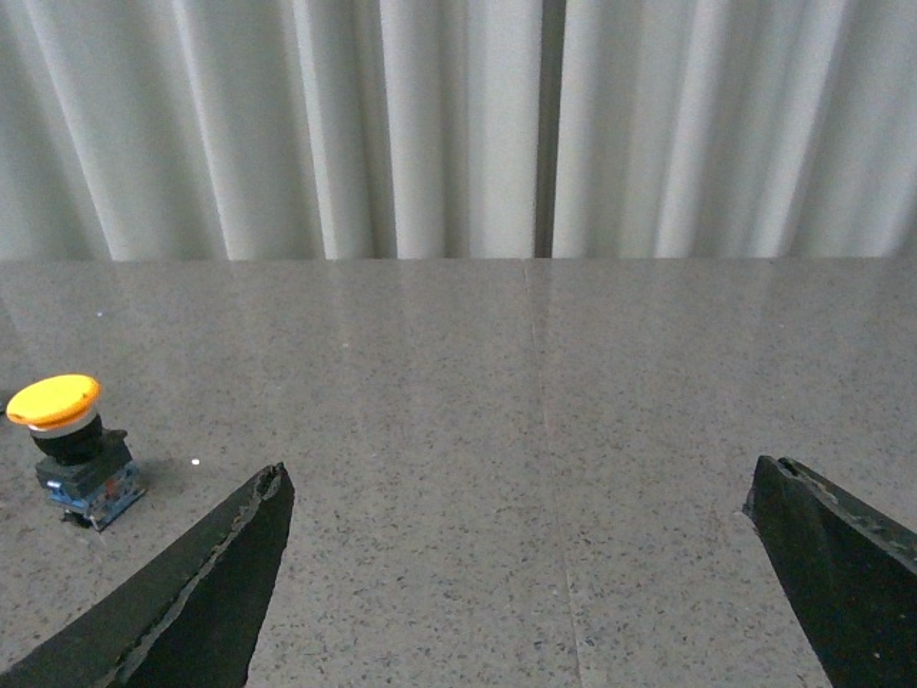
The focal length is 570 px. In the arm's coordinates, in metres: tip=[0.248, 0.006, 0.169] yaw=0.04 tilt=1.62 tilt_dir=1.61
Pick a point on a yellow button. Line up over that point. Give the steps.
Yellow button: pixel (49, 404)
Going straight down, the gripper lands: below the picture
Gap right in the picture ≈ -0.207 m
Gap up in the picture ≈ 0.149 m
Picture right, in the arm's axes = (cos(yaw), sin(yaw)) = (cos(0.04), sin(0.04)) = (0.999, 0.040)
Picture up, in the arm's axes = (-sin(yaw), cos(yaw)) = (-0.040, 0.999)
Move = gap right * picture right + gap up * picture up = -0.207 * (0.999, 0.040) + 0.149 * (-0.040, 0.999) = (-0.213, 0.141) m
Goal = tip + move = (0.248, 0.006) + (-0.213, 0.141) = (0.035, 0.147) m
Distance to move = sqrt((-0.213)^2 + 0.141^2) = 0.255 m
Lined up before the move (within 0.02 m)? 0.255 >= 0.02, so no
